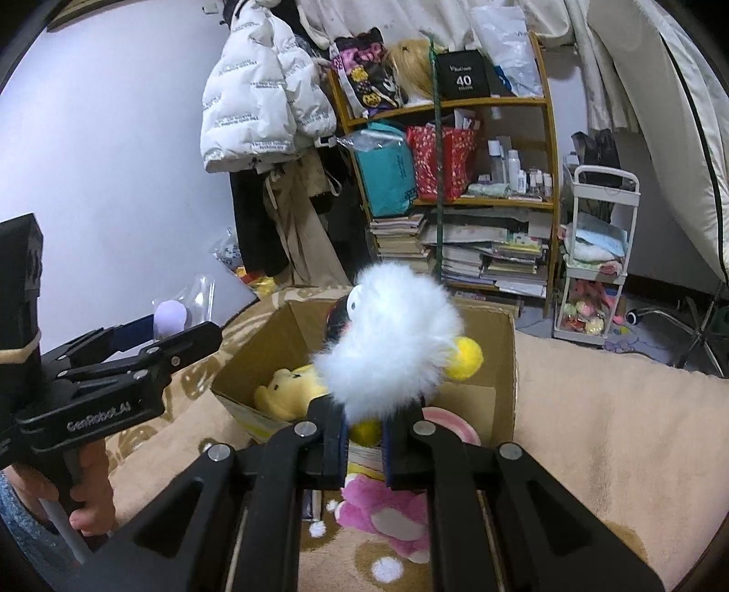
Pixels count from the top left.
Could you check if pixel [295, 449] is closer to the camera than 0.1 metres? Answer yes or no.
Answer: yes
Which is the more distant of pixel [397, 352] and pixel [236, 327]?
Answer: pixel [236, 327]
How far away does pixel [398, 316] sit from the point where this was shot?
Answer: about 0.096 metres
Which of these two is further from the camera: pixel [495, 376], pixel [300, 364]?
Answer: pixel [300, 364]
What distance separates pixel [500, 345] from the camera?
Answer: about 0.246 metres
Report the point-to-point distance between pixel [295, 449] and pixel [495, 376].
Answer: about 0.260 metres
